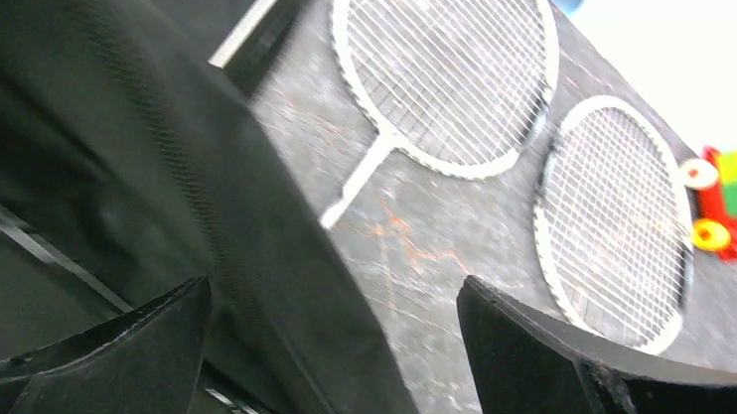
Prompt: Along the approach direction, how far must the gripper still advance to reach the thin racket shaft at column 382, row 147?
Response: 15.0cm.

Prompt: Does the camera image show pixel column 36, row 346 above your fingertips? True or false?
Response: False.

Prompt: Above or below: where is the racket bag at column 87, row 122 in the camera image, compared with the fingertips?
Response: Above.

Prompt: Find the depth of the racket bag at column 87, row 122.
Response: 19.8cm.

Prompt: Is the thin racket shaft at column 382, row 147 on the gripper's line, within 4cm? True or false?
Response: False.

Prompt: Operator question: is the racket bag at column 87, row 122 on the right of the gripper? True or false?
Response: False.

